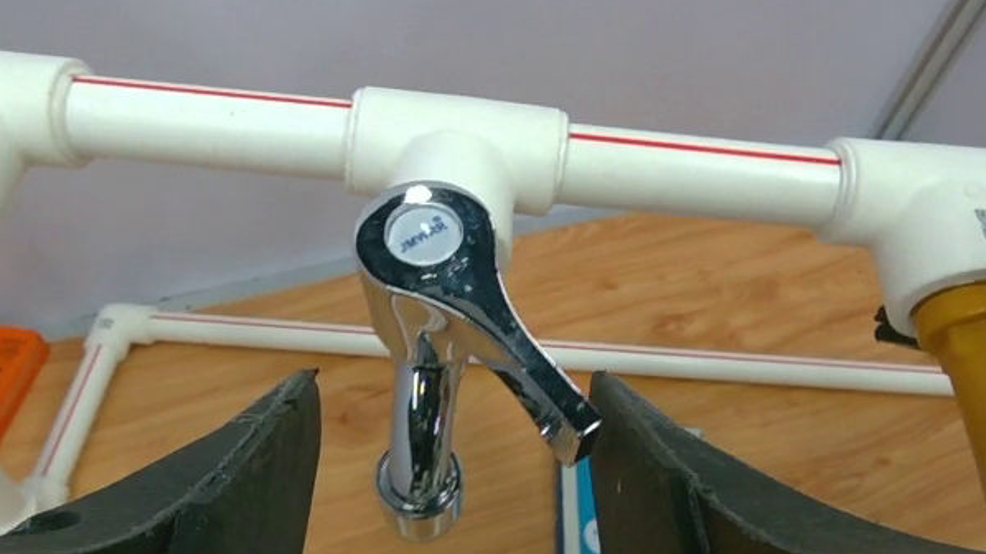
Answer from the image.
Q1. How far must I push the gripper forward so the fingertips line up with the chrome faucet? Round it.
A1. 1cm

